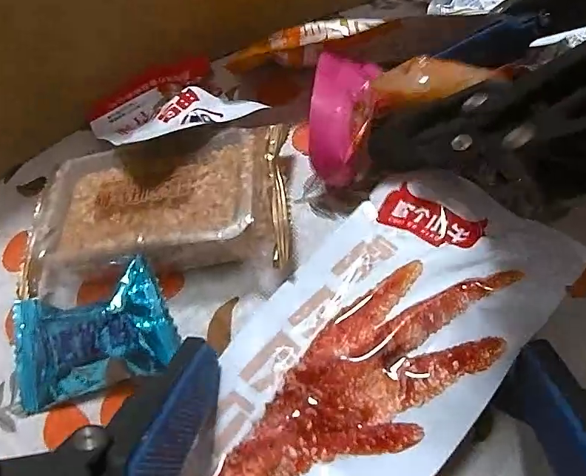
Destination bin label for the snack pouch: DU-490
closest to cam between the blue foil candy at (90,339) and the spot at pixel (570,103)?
The spot at pixel (570,103)
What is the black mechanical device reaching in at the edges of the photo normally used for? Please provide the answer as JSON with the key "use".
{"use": "gripping and picking up objects"}
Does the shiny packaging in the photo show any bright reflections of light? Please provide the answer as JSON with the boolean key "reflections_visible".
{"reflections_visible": true}
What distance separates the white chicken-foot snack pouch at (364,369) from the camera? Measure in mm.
Approx. 107 mm
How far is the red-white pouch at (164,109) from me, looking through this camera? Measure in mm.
Approx. 179 mm
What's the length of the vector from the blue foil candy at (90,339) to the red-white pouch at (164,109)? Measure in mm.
Approx. 98 mm
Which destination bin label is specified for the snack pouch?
The specified destination bin label is DU-490.
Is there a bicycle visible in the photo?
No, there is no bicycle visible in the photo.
